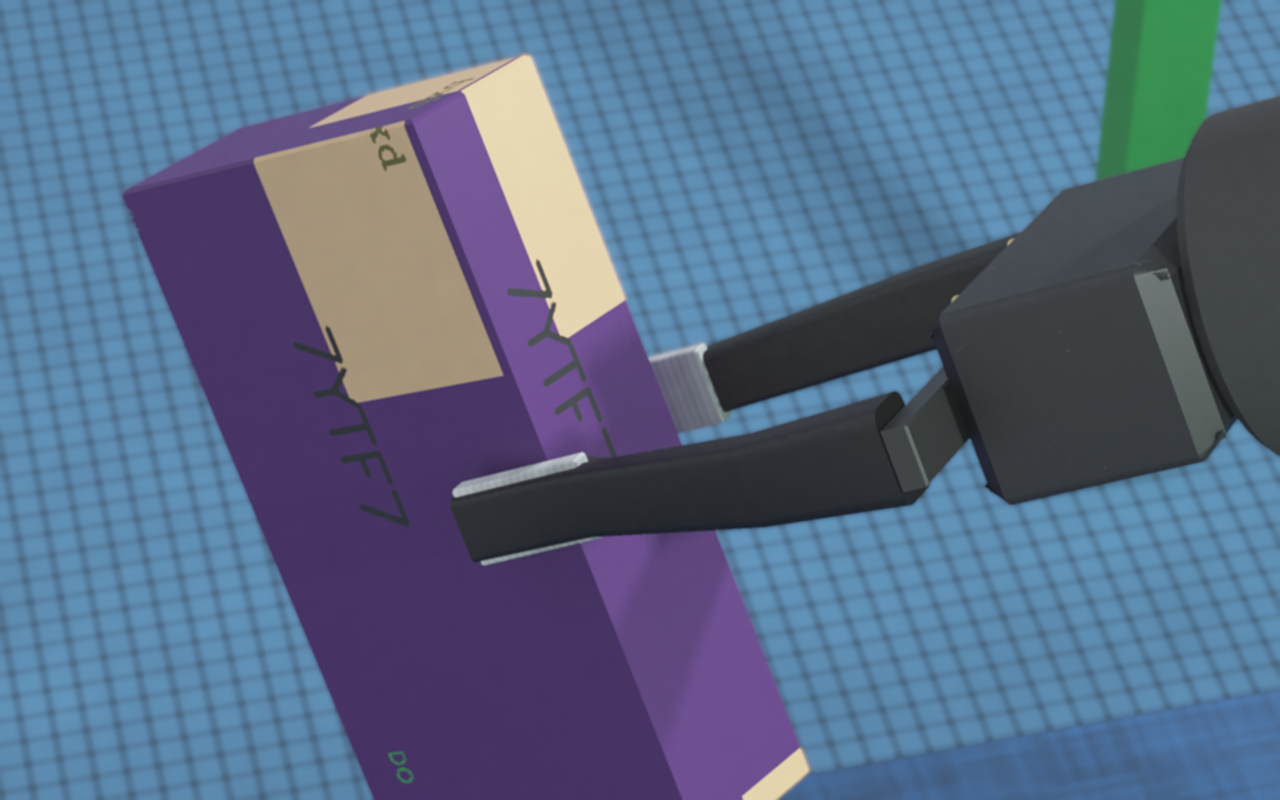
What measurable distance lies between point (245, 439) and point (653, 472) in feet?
0.396

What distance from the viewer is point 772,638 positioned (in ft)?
7.504

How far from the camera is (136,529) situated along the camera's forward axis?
234.4 cm

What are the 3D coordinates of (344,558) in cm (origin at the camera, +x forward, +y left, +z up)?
(90.2, 6.4, -3.4)

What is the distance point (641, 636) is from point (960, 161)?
5.679 feet

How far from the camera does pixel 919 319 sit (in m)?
0.890

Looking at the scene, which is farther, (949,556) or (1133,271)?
(949,556)

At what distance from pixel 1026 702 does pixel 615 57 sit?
591 mm

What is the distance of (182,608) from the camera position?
7.547ft

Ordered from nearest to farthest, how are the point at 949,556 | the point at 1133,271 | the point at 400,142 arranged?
the point at 1133,271
the point at 400,142
the point at 949,556

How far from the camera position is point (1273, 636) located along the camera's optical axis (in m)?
2.291

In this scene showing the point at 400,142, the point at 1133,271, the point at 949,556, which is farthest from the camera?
the point at 949,556

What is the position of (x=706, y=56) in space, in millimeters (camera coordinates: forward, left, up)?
(2648, -42, 218)

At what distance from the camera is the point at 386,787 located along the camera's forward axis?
924mm

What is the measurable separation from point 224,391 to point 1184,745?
0.352 m

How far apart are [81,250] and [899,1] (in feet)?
1.834

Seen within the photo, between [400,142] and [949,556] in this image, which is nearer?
[400,142]

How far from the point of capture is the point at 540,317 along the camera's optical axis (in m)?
0.858

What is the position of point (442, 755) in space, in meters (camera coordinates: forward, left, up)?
(0.909, 0.043, -0.077)

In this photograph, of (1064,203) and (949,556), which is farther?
(949,556)

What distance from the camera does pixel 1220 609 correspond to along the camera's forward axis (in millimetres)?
2305

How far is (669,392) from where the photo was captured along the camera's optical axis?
0.905 metres

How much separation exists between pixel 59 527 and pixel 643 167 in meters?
0.452
